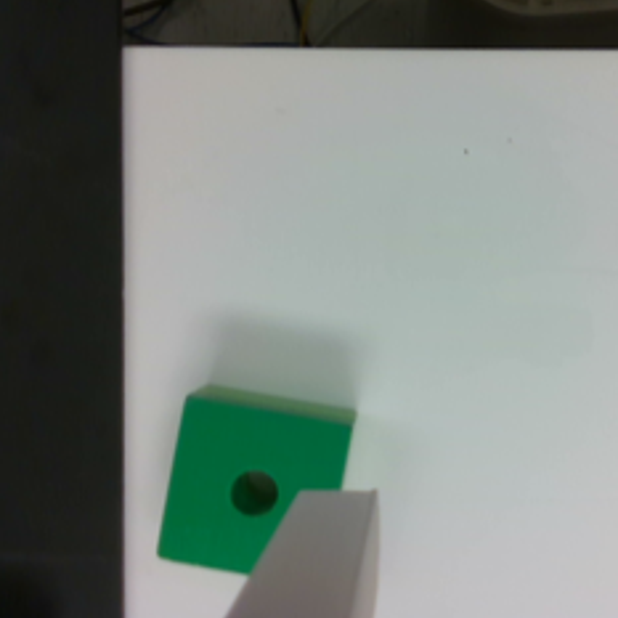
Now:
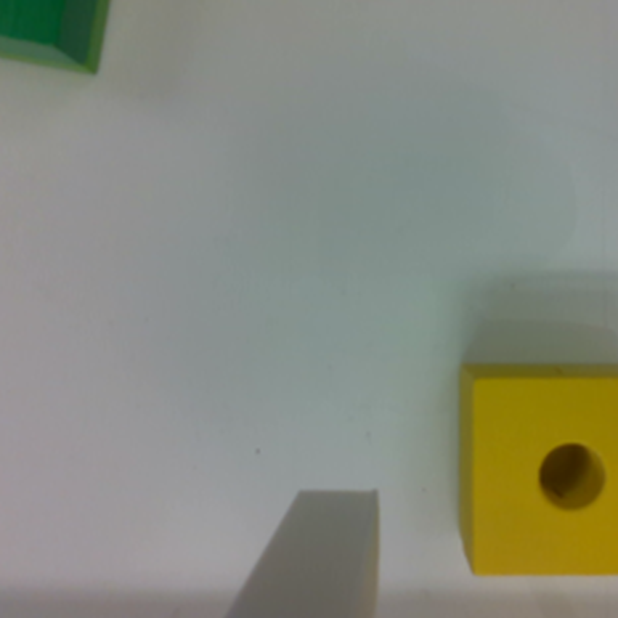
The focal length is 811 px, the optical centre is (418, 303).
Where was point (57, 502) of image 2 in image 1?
out of view
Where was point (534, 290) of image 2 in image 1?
out of view
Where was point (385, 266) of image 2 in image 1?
out of view
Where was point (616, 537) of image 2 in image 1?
out of view
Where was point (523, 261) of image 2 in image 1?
out of view
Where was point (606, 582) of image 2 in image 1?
out of view
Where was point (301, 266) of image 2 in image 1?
out of view
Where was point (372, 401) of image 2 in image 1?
out of view
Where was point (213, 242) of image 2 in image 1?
out of view
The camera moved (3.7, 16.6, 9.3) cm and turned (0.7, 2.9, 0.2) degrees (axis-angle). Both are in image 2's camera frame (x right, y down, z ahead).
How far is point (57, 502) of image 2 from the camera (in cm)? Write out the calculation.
Same point in image 1: out of view, so can't triangulate
Estimated depth ≈ 22.4 cm
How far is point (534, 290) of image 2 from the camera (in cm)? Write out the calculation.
Same point in image 1: out of view, so can't triangulate
Estimated depth ≈ 23.1 cm
